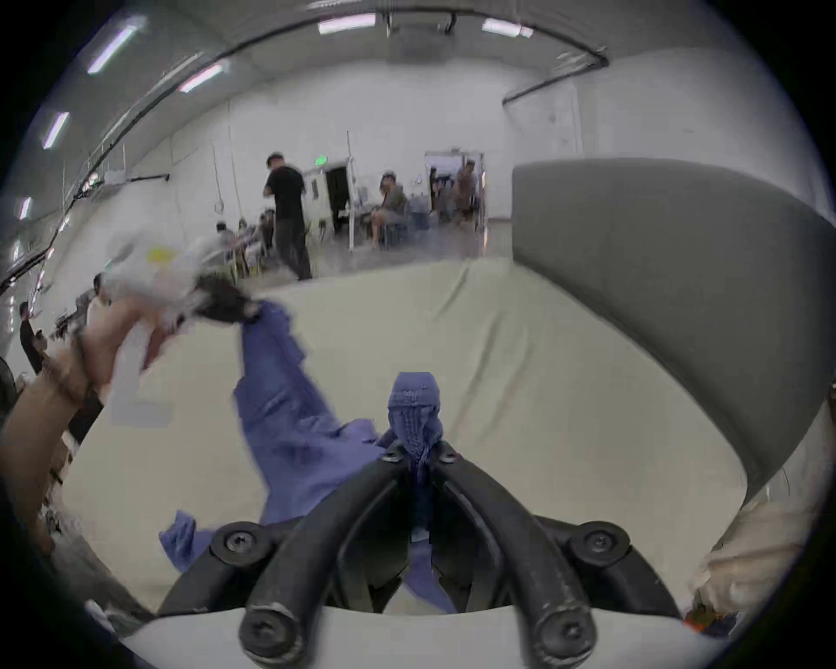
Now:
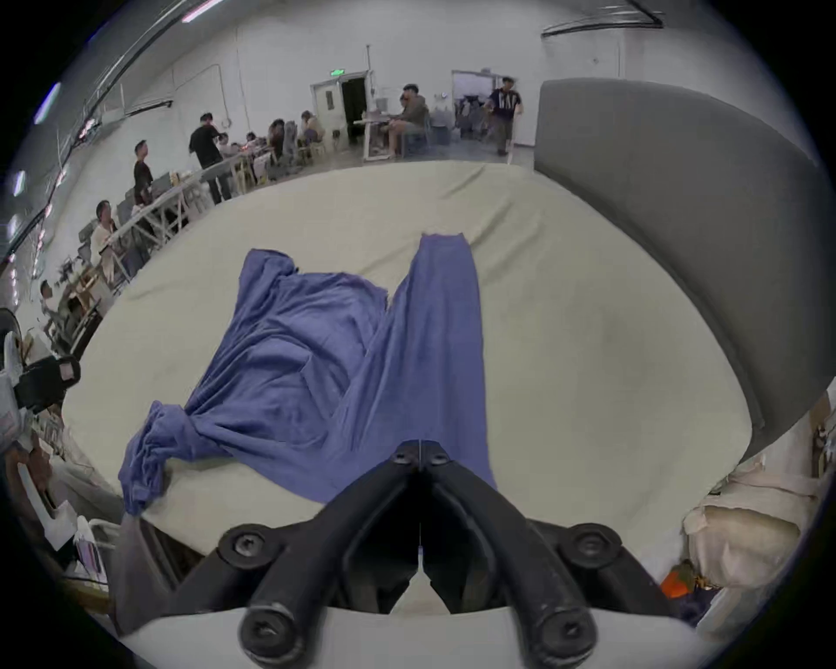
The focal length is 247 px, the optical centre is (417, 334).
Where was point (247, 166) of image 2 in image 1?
[238, 255]
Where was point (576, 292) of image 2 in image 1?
[571, 417]
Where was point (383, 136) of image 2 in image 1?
[366, 226]
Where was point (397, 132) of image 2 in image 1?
[379, 223]
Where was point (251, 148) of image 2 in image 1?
[242, 237]
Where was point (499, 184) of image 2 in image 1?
[485, 290]
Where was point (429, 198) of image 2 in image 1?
[422, 322]
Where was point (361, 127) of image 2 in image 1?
[345, 218]
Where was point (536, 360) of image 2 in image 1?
[540, 501]
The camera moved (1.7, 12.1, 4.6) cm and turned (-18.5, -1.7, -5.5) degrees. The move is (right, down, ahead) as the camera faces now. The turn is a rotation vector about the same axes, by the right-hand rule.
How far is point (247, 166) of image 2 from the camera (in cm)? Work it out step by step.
In image 1: (238, 255)
Lens distortion: too large to triangulate
Depth by eye ≈ 321.3 cm
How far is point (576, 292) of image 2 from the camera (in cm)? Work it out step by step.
In image 1: (571, 417)
Lens distortion: too large to triangulate
Depth by eye ≈ 35.4 cm
